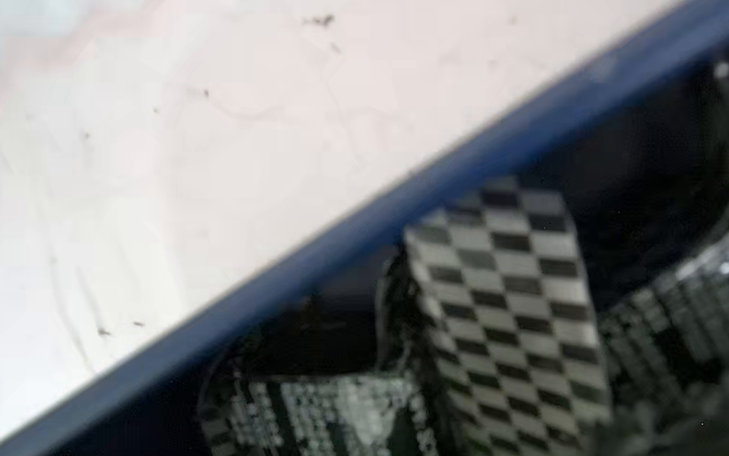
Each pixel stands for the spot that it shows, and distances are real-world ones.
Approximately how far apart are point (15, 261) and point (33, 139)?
2.8 centimetres

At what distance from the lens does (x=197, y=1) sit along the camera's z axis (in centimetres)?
10.3

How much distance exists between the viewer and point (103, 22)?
0.365 feet

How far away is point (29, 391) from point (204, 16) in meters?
0.100

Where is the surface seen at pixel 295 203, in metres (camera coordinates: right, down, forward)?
(-0.013, -0.004, 0.100)

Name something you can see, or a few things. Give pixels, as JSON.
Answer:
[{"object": "black wrapper", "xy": [710, 292]}]

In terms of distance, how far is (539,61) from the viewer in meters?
0.080

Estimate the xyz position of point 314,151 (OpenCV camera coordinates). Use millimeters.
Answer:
(-9, -13, 97)

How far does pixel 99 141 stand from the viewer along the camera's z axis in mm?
116

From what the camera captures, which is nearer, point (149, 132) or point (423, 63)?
point (423, 63)

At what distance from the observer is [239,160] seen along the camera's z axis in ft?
0.340

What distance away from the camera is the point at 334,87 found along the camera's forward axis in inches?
3.71

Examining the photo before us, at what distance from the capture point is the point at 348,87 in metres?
0.093

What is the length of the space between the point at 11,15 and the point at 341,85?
74 mm

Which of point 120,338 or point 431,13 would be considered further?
point 120,338

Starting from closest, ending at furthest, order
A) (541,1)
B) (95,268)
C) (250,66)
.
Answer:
(541,1) → (250,66) → (95,268)

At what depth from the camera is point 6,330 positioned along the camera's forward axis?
135 mm

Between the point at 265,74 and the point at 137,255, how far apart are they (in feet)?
0.159
